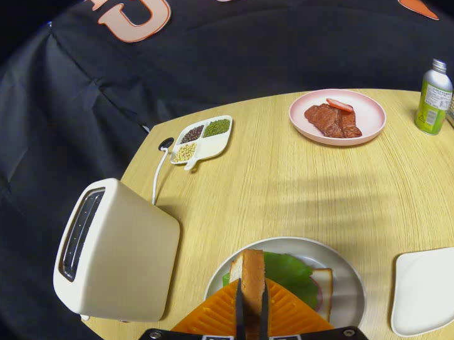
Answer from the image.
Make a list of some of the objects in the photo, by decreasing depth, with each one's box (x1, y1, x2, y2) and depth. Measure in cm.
- white divided dish: [170, 115, 233, 171]; 45.5 cm
- brown meat slice: [304, 104, 345, 138]; 37.3 cm
- pink plate: [289, 89, 386, 146]; 36.8 cm
- brown meat slice: [338, 110, 363, 138]; 36.3 cm
- green lettuce leaf: [222, 251, 318, 309]; 22.8 cm
- white toaster: [53, 179, 180, 321]; 20.9 cm

